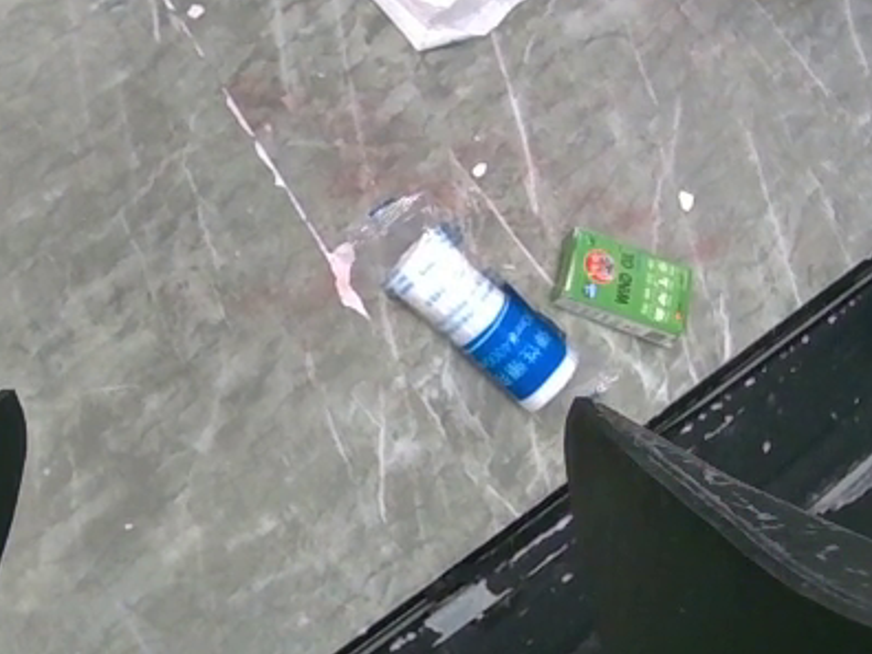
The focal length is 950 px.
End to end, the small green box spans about 2 inches.
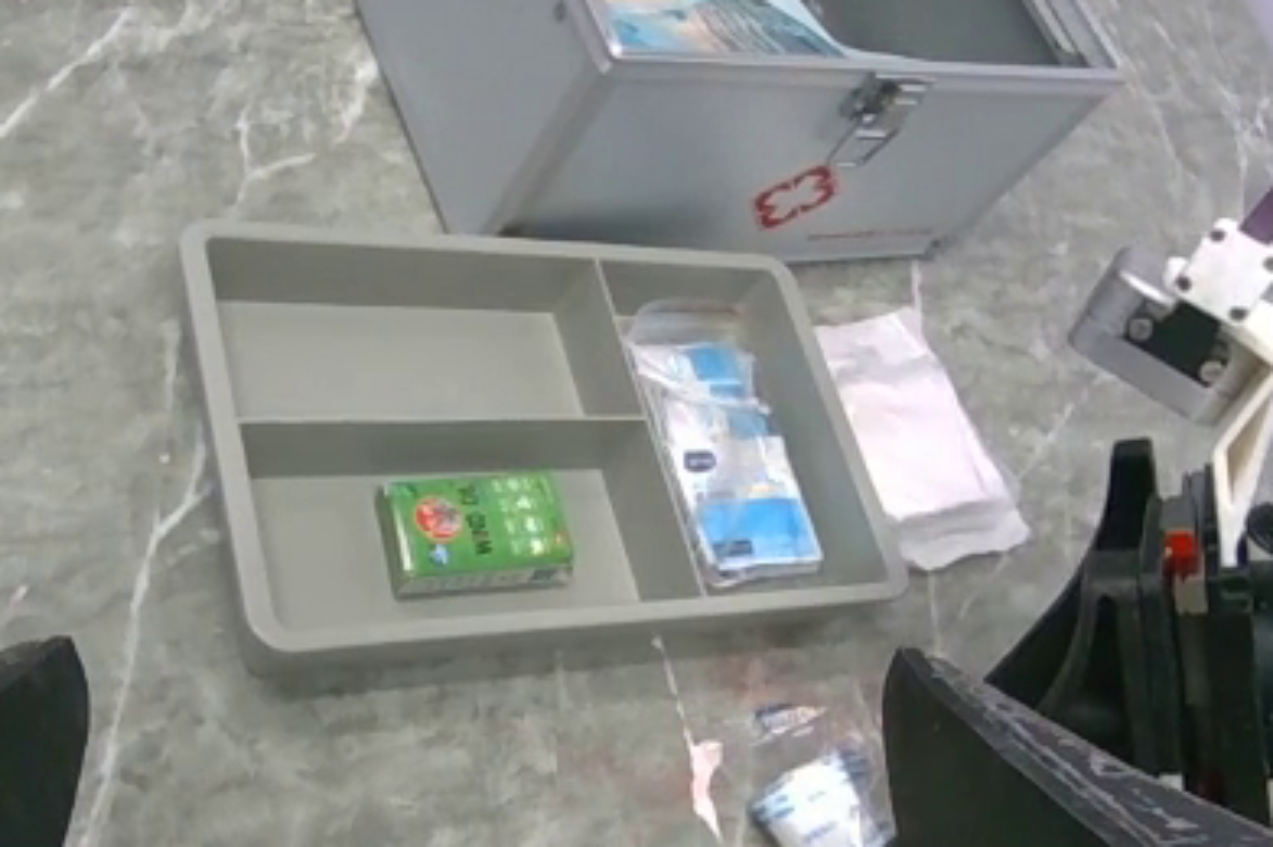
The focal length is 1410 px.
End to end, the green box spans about 2 inches.
